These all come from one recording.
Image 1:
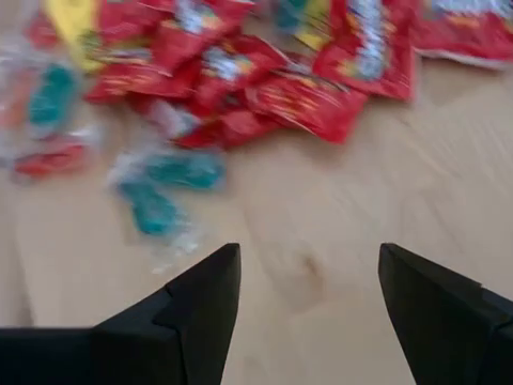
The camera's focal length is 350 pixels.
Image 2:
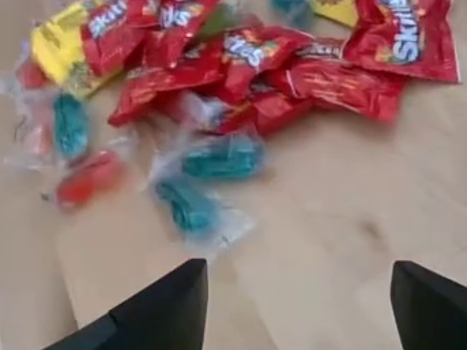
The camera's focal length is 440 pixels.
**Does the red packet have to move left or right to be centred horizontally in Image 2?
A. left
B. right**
A

